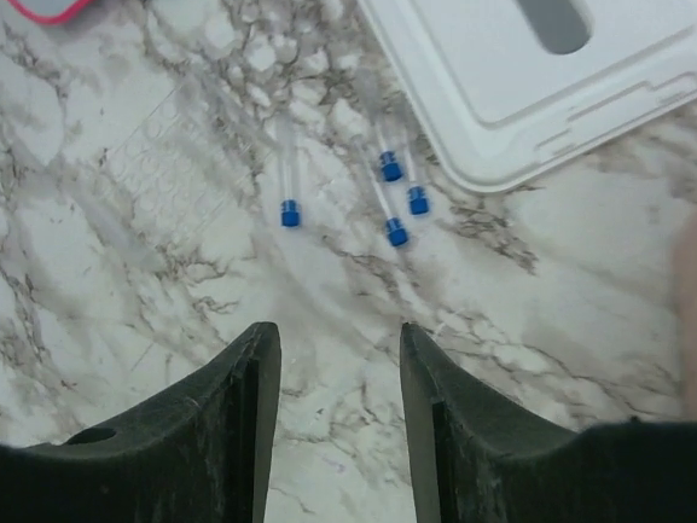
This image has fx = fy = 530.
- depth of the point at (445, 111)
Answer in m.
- 0.355 m
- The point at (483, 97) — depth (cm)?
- 34.9 cm
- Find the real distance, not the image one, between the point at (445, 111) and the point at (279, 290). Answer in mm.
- 168 mm
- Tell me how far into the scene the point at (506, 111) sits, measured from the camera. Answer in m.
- 0.344 m
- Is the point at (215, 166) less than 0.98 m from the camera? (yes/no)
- Yes
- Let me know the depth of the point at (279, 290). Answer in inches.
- 14.7 in
